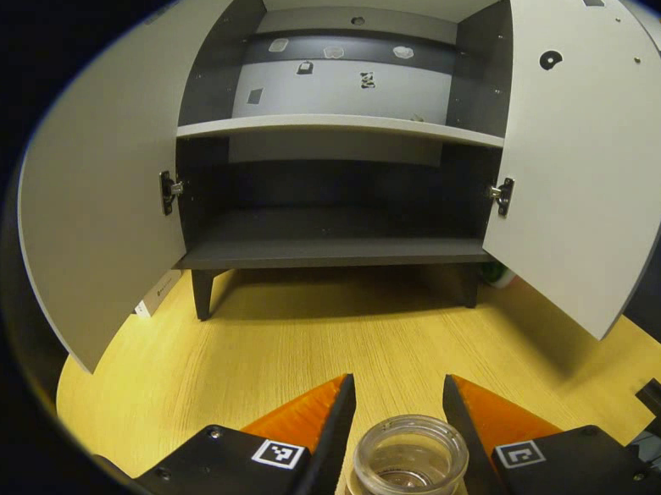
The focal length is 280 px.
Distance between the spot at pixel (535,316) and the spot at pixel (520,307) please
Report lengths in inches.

~1.3 in

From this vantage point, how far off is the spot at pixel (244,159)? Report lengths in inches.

~20.5 in

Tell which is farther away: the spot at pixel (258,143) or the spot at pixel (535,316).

the spot at pixel (258,143)

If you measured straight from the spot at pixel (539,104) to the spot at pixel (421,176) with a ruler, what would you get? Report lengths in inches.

~13.5 in

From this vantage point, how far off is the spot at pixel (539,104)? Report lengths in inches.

~8.3 in

